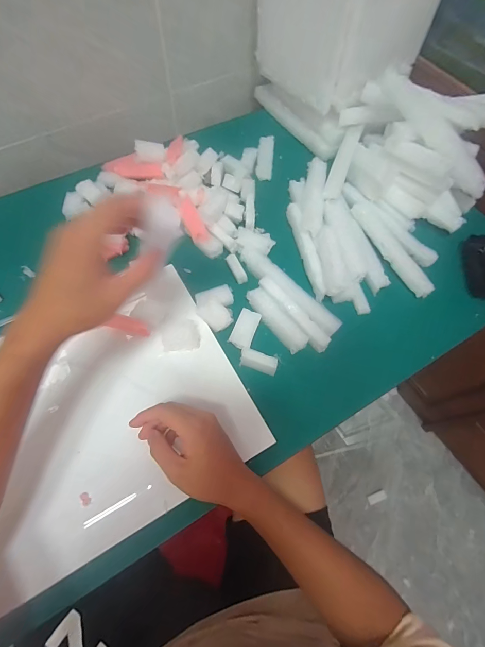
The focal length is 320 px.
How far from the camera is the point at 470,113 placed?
1.556 ft

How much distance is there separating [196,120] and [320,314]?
0.515 meters

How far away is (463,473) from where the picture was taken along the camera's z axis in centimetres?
107.9

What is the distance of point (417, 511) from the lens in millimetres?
1026

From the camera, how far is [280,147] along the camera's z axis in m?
0.631

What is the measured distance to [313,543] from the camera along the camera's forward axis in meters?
0.325

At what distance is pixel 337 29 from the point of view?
1.547ft

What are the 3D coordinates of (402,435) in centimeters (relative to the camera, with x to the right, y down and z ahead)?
(57.0, 39.7, 113.3)

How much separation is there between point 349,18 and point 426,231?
13.07 inches

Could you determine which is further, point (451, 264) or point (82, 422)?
point (451, 264)

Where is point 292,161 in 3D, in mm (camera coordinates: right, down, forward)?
(96, -313, 614)

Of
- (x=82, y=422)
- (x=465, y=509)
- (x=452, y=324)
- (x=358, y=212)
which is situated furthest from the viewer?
(x=465, y=509)

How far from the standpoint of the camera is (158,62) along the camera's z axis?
0.564 meters

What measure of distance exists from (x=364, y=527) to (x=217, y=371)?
92.1 centimetres

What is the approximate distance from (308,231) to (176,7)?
0.430 m

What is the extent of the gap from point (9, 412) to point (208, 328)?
24.4 cm

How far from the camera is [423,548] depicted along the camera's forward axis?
98.7 cm

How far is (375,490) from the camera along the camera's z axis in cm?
105.1

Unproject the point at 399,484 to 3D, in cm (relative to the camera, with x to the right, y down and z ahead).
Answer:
(52.3, 53.7, 105.7)

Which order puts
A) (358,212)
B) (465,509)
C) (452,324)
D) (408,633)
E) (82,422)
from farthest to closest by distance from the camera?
(465,509), (358,212), (452,324), (82,422), (408,633)

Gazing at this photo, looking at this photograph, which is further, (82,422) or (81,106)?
(81,106)

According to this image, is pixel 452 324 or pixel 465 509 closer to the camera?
pixel 452 324

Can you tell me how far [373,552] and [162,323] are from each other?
1.015 meters
